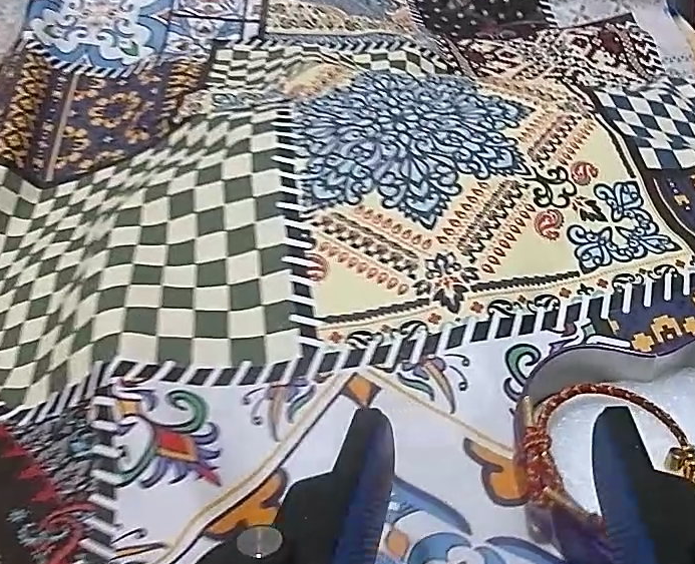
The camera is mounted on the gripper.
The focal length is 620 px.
The 3D distance between the spot at (x=339, y=331) and the spot at (x=38, y=222) comes to 23 centimeters.
The camera sees the spot at (x=655, y=239) at a depth of 26 centimeters.
The spot at (x=384, y=248) lies at roughly 27 centimeters from the camera.
For the spot at (x=580, y=142) versus the spot at (x=102, y=45), the deeper object is the spot at (x=102, y=45).
Relative to the camera, the spot at (x=347, y=179) sits at a depth of 29 centimeters.
